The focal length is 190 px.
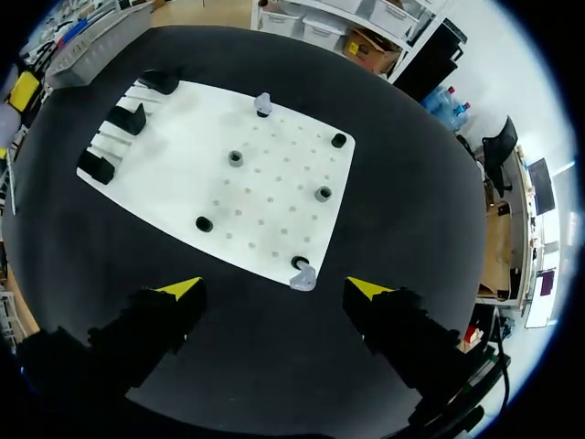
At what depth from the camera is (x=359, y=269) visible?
0.165 metres

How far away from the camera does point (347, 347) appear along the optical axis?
149 mm

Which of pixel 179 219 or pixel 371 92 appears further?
pixel 371 92

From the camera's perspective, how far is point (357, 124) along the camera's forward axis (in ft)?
0.649

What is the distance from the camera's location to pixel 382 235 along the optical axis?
6.91 inches

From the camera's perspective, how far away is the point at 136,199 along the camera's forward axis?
14.2 centimetres

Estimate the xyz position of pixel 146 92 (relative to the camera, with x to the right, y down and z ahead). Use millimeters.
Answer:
(-167, -150, 161)

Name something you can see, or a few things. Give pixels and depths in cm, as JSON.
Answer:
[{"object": "loose earbud", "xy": [302, 279], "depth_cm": 11.9}]

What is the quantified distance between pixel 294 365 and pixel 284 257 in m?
0.108

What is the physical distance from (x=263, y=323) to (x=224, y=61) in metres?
0.309

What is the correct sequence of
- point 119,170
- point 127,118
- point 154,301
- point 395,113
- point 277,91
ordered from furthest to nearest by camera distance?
point 395,113
point 277,91
point 119,170
point 127,118
point 154,301

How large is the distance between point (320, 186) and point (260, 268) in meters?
0.087

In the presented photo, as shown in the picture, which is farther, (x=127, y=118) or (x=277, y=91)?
(x=277, y=91)

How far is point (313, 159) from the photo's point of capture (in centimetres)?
17.2

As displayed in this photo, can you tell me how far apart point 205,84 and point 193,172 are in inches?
4.90

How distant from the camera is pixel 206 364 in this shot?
0.128 meters

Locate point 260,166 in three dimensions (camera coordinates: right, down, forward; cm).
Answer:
(-1.8, -4.0, 16.4)

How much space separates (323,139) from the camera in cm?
17.8
